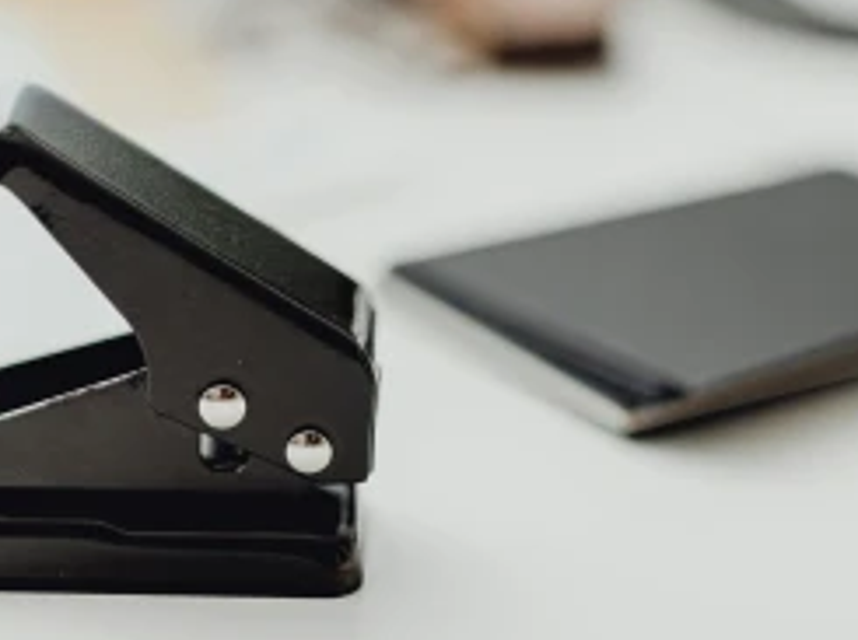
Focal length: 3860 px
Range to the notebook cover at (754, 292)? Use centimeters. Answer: about 68.7 centimeters
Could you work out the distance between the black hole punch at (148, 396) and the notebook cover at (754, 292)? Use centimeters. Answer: about 13.1 centimeters
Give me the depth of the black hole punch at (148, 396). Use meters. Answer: about 0.603 meters
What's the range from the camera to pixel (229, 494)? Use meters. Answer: about 0.603 meters
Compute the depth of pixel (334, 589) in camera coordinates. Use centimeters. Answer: about 59.7 centimeters
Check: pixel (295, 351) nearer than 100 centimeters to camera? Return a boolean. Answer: true
